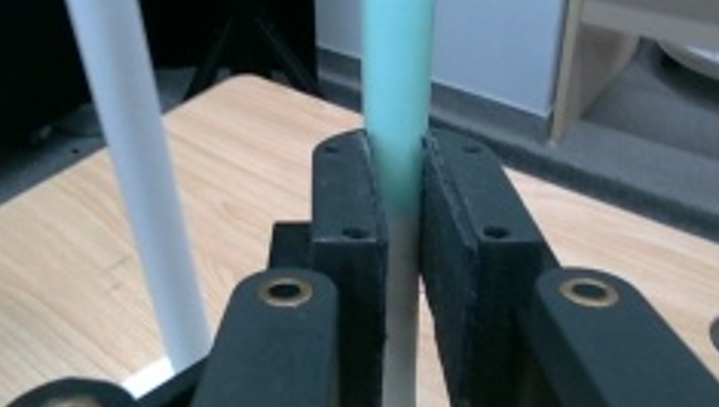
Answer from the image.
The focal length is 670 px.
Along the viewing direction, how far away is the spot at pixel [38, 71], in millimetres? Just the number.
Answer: 1538
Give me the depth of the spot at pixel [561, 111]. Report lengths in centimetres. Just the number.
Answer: 160.1
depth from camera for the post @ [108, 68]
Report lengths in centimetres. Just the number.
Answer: 18.6
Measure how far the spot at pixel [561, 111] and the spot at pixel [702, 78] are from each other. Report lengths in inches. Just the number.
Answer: 22.0
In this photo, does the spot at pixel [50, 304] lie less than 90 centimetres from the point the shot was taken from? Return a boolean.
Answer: True
